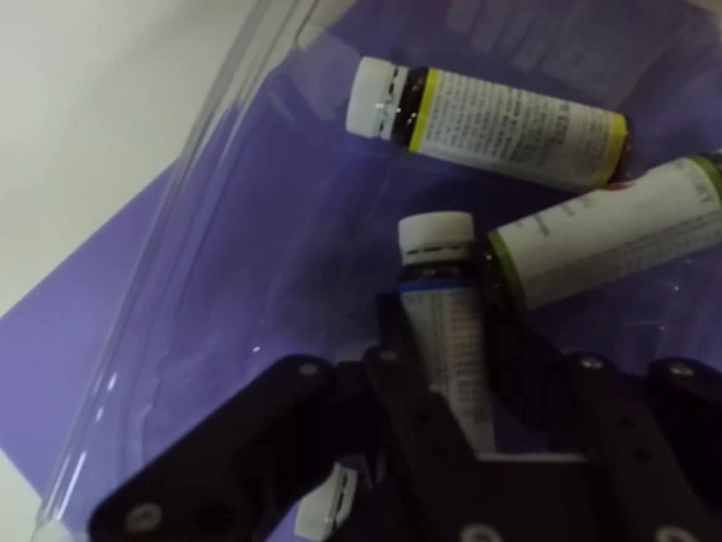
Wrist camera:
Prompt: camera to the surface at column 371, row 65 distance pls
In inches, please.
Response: 6.3

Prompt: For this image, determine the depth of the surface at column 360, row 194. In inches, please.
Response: 7.1

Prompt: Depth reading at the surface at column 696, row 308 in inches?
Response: 7.1

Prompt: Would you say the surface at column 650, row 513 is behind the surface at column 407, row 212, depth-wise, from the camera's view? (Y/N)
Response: N.

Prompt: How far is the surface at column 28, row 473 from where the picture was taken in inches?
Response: 7.1

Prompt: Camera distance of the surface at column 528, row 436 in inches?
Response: 6.6

